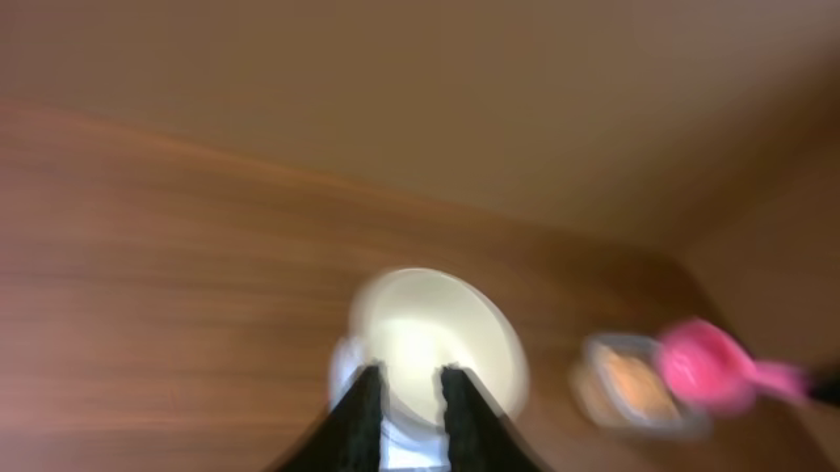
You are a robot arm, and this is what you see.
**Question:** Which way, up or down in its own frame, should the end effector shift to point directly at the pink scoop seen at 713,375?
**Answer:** Down.

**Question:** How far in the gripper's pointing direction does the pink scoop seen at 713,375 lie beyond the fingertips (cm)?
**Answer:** About 23.4 cm.

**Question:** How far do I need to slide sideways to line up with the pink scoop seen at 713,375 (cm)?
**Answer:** Right: 28.0 cm.

